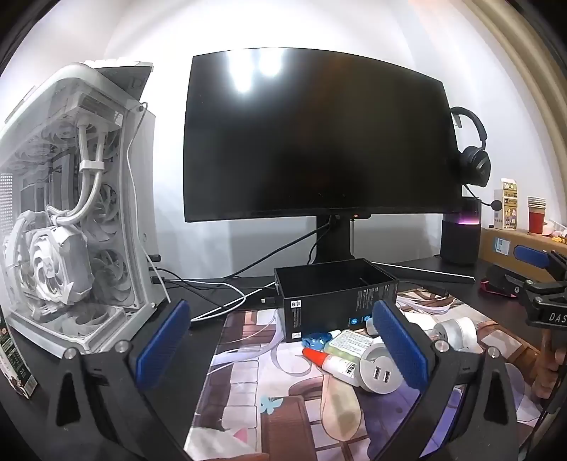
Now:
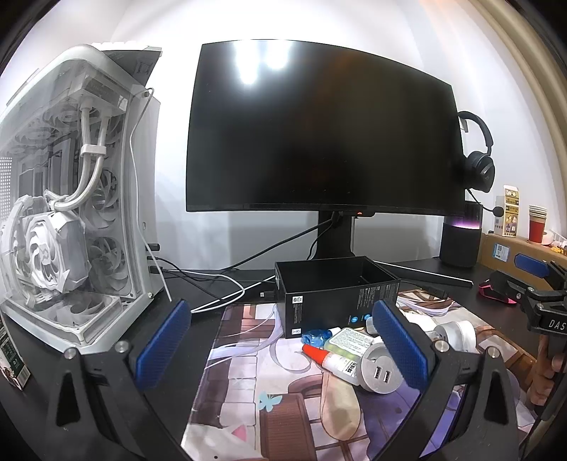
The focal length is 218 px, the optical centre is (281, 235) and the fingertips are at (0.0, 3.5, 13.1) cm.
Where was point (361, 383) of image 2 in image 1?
[361, 383]
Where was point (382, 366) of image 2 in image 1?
[382, 367]
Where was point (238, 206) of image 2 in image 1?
[238, 214]
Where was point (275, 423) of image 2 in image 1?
[276, 425]
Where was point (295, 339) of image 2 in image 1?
[295, 343]
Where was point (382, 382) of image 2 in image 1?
[382, 383]
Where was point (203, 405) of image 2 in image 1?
[206, 409]
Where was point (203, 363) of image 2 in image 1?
[206, 369]
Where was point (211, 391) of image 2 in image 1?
[213, 395]
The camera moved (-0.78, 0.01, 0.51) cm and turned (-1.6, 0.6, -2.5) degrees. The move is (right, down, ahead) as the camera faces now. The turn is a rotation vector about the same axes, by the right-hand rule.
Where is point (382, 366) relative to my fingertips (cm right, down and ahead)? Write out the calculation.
Match in image 1: (382, 367)
Lens distortion: too large to triangulate
Estimated depth ≈ 18.1 cm
Right of the camera ≈ 10.7 cm
Down from the camera ≈ 13.8 cm
From the fingertips = (right, down, depth) - fingertips = (10.7, 13.8, 18.1) - (0.0, 3.5, 13.1) = (10.7, 10.3, 5.0) cm
Between the fingers? no
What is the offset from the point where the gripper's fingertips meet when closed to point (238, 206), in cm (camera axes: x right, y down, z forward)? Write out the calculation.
Match in image 1: (238, 214)
Lens distortion: small
With the camera's turn undone = (238, 214) rotated by (1.6, -0.6, 2.5) degrees = (237, 206)
Parallax in x = 237 - 238 = -1 px, too small to triangulate
Estimated depth ≈ 35.6 cm
Right of the camera ≈ -7.2 cm
Down from the camera ≈ -4.9 cm
From the fingertips = (right, down, depth) - fingertips = (-7.2, -4.9, 35.6) - (0.0, 3.5, 13.1) = (-7.2, -8.4, 22.5) cm
Between the fingers? no
